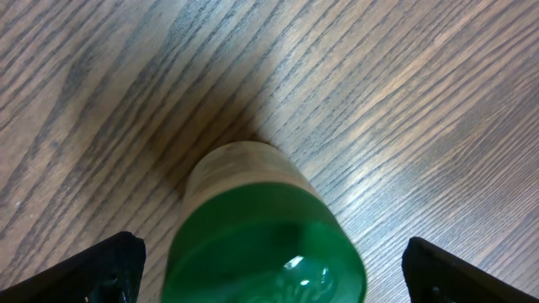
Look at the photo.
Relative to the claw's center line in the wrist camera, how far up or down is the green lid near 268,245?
15 millimetres up
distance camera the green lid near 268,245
77 millimetres
